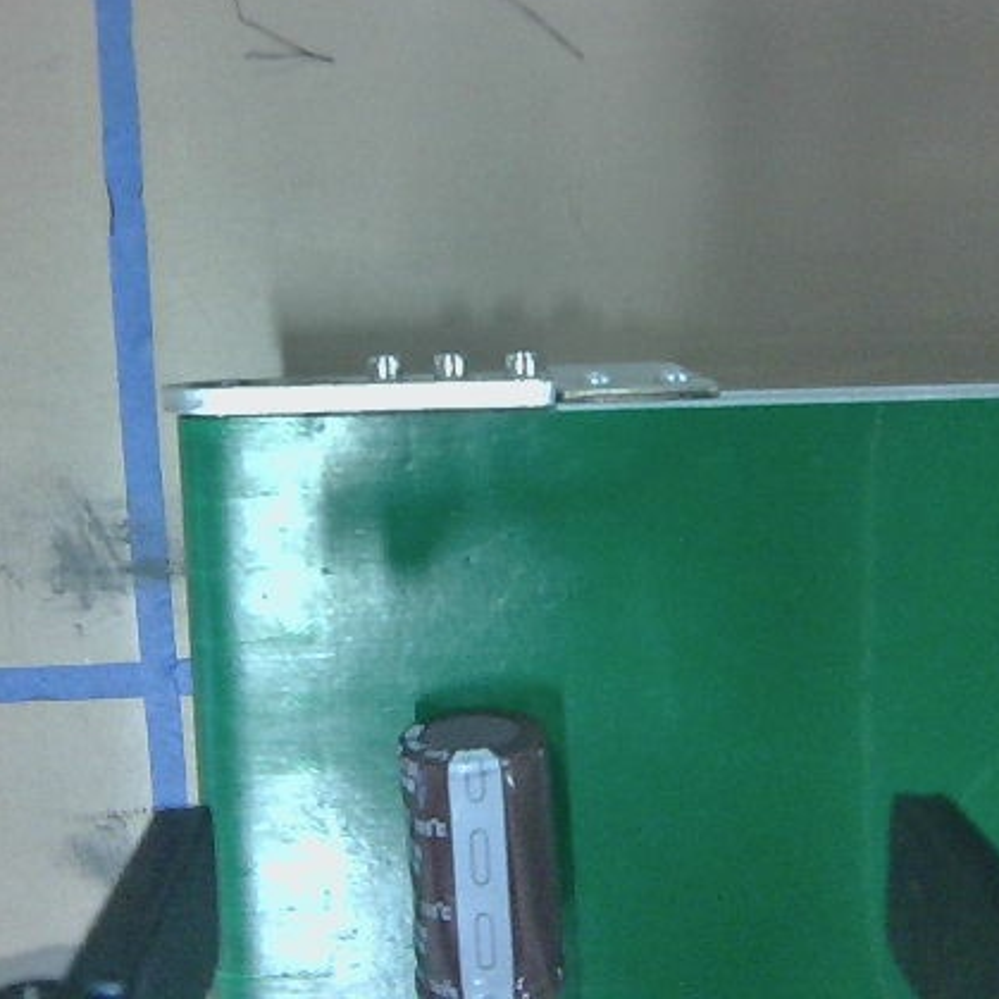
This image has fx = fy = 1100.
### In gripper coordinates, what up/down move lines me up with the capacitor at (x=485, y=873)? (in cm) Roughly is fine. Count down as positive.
4

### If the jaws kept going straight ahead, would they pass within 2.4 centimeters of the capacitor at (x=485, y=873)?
no

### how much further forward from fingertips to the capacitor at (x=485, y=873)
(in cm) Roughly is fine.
7

